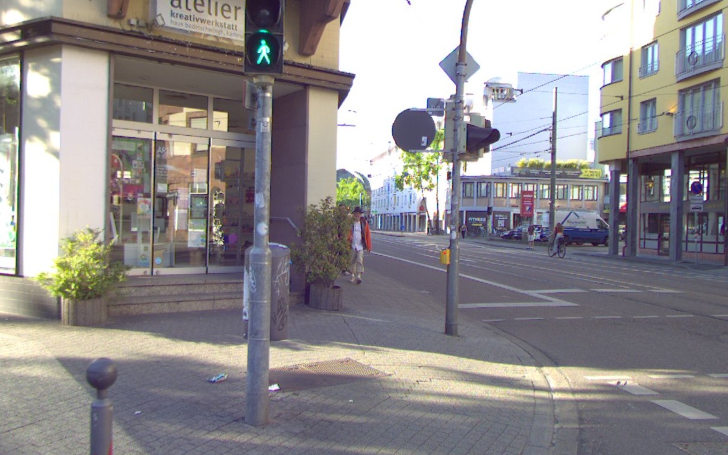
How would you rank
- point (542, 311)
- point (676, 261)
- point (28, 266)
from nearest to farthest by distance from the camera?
point (28, 266), point (542, 311), point (676, 261)

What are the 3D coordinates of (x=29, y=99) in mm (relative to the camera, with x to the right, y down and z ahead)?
(-4139, -1533, 7313)

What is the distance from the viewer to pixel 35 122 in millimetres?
7256

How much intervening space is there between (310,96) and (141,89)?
3.21 metres

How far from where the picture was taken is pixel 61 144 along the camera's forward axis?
7.09 metres

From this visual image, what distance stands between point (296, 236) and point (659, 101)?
1056 inches

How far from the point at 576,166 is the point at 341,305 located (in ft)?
217

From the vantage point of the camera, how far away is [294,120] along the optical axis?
9419 millimetres

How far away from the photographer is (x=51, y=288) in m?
6.67

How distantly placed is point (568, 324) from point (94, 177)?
277 inches

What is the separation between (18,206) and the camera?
7.33 meters

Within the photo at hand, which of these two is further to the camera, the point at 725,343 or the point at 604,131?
the point at 604,131

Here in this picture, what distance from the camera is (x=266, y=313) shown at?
822 centimetres

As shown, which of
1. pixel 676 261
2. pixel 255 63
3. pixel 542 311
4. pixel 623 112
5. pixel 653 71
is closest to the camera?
pixel 255 63

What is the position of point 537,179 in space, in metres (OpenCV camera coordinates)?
(18.78, -5.04, 68.99)

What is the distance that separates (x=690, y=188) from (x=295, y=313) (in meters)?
30.6

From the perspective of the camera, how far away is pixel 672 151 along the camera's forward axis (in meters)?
33.0

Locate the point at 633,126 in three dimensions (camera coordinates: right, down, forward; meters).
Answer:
(13.73, -4.98, 32.78)

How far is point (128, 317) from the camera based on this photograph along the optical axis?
7260 millimetres

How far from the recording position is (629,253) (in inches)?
1298

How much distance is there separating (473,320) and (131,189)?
565 centimetres

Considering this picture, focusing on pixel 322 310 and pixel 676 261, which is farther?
pixel 676 261

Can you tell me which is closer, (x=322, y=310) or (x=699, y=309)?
(x=322, y=310)
